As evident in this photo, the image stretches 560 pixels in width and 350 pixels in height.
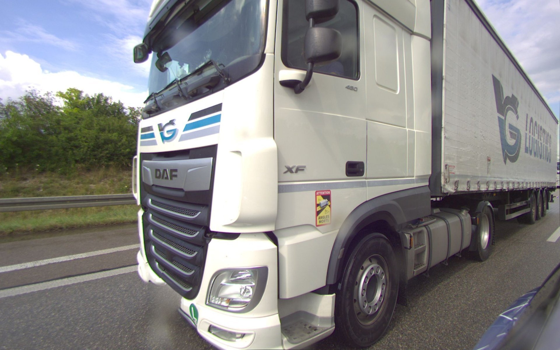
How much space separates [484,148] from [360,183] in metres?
3.54

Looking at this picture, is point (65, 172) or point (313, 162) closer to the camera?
point (313, 162)

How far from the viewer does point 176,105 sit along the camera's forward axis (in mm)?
2755

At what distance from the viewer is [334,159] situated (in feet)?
7.08

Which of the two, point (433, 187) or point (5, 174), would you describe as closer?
point (433, 187)

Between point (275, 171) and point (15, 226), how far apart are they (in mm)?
7688

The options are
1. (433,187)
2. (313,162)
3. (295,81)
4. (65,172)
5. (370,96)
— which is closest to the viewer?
(295,81)

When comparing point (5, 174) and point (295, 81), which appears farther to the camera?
point (5, 174)

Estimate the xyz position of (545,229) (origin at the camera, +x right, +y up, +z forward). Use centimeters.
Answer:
(699, -146, 752)

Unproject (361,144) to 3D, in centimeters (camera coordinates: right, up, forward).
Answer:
(73, 22, 246)

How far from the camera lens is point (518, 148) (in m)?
6.48

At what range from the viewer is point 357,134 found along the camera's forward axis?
2.31 metres

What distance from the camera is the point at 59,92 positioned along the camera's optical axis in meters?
15.6

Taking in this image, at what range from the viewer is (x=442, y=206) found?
5.23 m

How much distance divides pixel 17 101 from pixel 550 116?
2287cm

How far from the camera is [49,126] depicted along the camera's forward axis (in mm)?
14285

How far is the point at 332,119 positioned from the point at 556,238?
25.8ft

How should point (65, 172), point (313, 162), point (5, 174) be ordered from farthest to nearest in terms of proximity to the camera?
1. point (65, 172)
2. point (5, 174)
3. point (313, 162)

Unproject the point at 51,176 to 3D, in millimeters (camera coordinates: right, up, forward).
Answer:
(-10018, -194, 12918)

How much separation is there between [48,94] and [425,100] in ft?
58.9

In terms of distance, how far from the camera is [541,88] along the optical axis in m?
8.42

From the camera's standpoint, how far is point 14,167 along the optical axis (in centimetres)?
1246

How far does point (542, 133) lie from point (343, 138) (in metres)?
10.1
